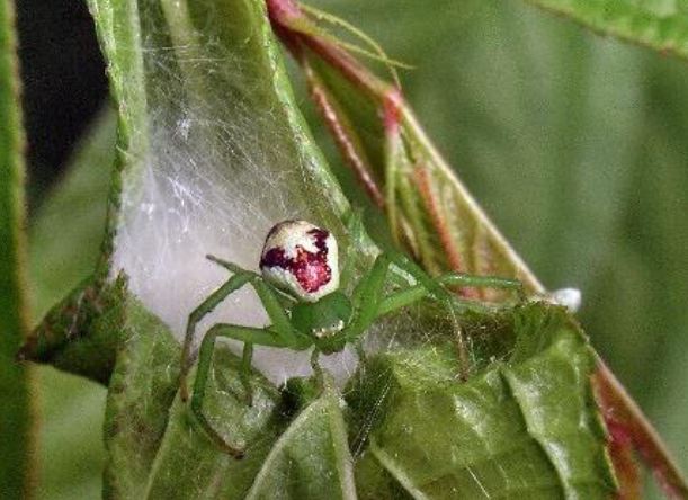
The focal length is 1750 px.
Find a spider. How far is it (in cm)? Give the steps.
Location: (309, 302)
Edges: (184, 346), (518, 282)
Span in the image = sqrt((518 - 184)^2 + (346 - 282)^2) = 340 px
Real span: about 1.8 cm
Depth = focal length * real span / span in the image = 1750 * 1.8 / 340 = 9.3 cm
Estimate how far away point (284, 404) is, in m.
0.085
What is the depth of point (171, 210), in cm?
9.0
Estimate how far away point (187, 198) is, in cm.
9.1
